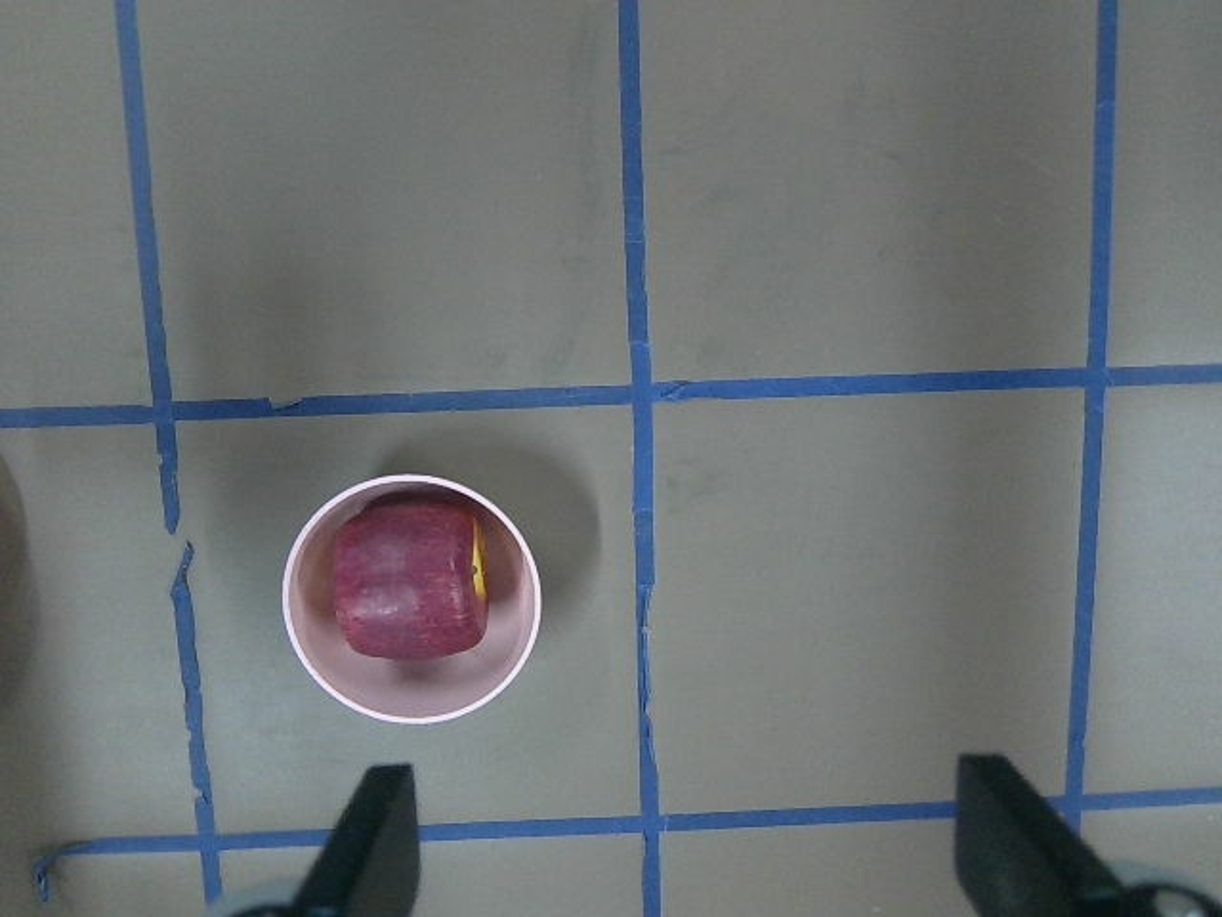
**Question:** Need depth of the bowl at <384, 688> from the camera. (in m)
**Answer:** The depth is 0.432 m.

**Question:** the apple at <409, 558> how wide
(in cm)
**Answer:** It's about 6.6 cm across.

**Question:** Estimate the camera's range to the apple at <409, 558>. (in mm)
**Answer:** 401 mm from the camera.

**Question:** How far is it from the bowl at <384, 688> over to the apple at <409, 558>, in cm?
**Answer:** I'd say 7.6 cm.

